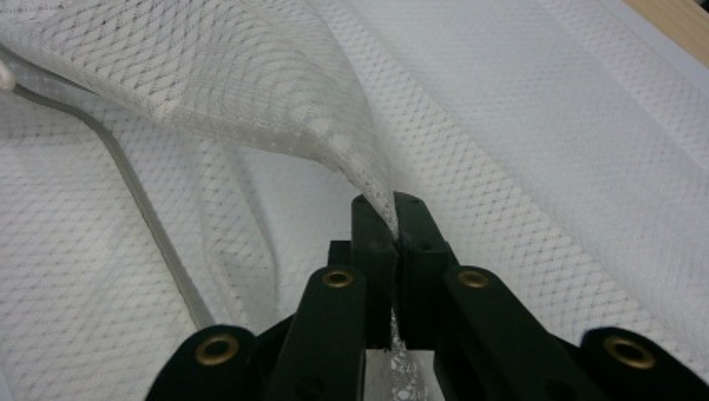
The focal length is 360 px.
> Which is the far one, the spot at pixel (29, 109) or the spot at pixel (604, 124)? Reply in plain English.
Of the spot at pixel (29, 109) and the spot at pixel (604, 124), the more distant from the viewpoint is the spot at pixel (604, 124).
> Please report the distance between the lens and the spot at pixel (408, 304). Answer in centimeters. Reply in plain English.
The camera is separated from the spot at pixel (408, 304) by 8.4cm.
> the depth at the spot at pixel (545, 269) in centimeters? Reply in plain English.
The spot at pixel (545, 269) appears at a camera distance of 20.5cm.
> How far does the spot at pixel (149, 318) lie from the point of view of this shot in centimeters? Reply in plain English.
In this image, the depth of the spot at pixel (149, 318) is roughly 17.9cm.
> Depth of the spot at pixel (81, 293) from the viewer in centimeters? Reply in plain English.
The camera sees the spot at pixel (81, 293) at a depth of 18.2cm.
